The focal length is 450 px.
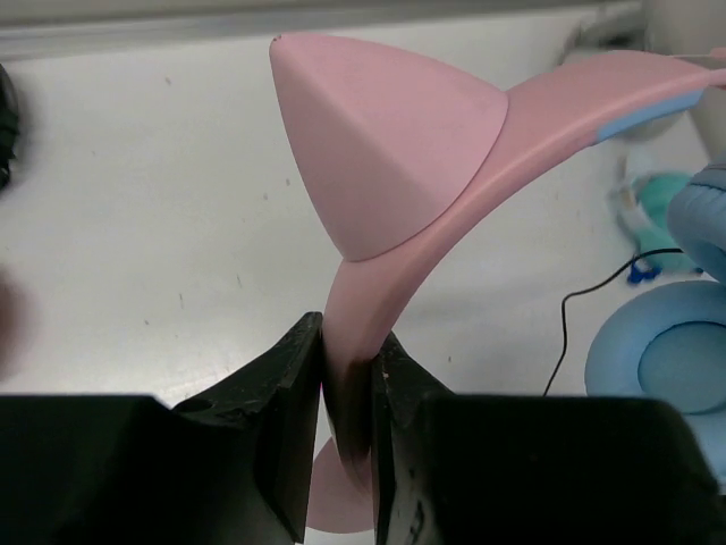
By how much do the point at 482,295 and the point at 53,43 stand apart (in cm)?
59.5

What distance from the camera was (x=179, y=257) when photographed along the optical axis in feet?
1.61

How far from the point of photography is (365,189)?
0.330ft

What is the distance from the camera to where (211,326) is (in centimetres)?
48.0

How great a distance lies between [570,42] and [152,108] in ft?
1.82

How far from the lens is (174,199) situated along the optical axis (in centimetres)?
50.4

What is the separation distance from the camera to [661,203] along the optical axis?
0.57 m

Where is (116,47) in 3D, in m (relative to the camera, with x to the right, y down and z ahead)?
(-0.300, -0.279, 0.536)

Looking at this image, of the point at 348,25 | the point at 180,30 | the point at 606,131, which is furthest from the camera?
the point at 348,25

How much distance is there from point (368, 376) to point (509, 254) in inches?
19.67

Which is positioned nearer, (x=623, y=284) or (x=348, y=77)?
(x=348, y=77)

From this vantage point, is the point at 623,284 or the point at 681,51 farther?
the point at 681,51

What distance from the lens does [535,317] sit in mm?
556

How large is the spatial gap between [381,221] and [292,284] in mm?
416

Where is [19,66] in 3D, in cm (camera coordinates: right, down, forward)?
(-39.4, -24.1, 50.6)

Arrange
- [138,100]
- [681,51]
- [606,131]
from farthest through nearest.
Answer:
[681,51], [138,100], [606,131]

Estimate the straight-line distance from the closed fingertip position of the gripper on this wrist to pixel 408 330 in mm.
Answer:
379

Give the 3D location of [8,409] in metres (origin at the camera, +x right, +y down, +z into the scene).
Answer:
(-0.027, 0.010, 0.034)

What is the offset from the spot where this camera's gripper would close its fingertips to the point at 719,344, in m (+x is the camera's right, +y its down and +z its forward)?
(0.148, 0.010, 0.025)

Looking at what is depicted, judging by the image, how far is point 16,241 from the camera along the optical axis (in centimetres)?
46.2

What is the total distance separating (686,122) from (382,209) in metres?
0.80

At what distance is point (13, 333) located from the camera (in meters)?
0.44

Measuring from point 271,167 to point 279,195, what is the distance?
0.124 feet

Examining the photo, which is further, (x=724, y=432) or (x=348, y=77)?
(x=724, y=432)

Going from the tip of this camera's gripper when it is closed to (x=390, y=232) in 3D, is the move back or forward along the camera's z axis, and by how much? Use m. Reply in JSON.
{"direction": "back", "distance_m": 0.050}

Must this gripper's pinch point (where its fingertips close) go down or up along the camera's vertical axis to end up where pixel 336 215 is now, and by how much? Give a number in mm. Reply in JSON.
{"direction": "up", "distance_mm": 32}

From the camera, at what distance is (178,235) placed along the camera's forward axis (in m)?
0.50
